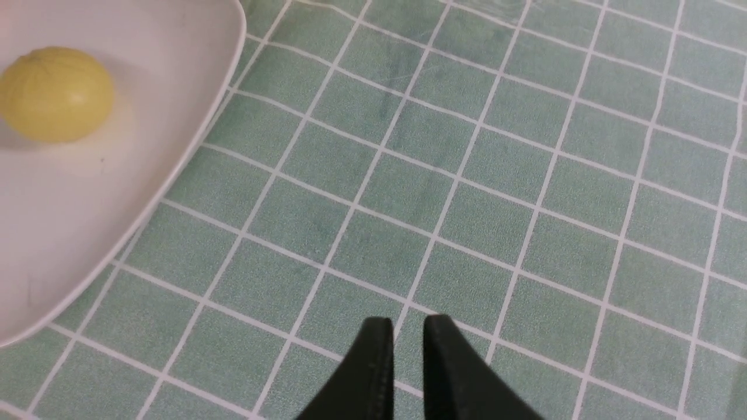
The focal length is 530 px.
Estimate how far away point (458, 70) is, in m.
0.339
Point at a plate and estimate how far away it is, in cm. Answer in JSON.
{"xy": [70, 205], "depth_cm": 29.1}
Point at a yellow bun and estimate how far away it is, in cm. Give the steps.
Position in the image: (55, 94)
Edges: (57, 46), (57, 142)
Span in the image = 142 - 46 = 96 px
Physical span: about 5.1 cm
Distance from the camera = focal length * physical span / span in the image = 530 * 5.1 / 96 = 28.2 cm
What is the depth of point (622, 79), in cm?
34.1
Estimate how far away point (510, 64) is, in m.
0.343
